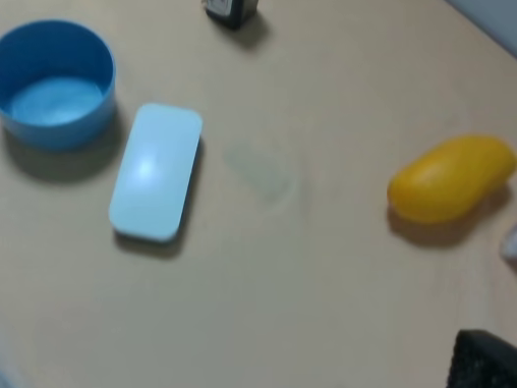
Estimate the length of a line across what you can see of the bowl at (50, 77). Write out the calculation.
True size ≈ 11.1 cm
Opposite edges: (48, 20), (48, 148)
Size in pixels = 148 - 20 = 128 px
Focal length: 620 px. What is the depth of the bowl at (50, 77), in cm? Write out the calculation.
Depth = focal length * true size / size in pixels = 620 * 11.1 / 128 = 53.8 cm
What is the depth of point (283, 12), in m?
0.638
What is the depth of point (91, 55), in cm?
56.4
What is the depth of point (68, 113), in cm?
57.9
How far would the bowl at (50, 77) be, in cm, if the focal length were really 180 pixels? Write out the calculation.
Depth = focal length * true size / size in pixels = 180 * 11.1 / 128 = 15.6 cm
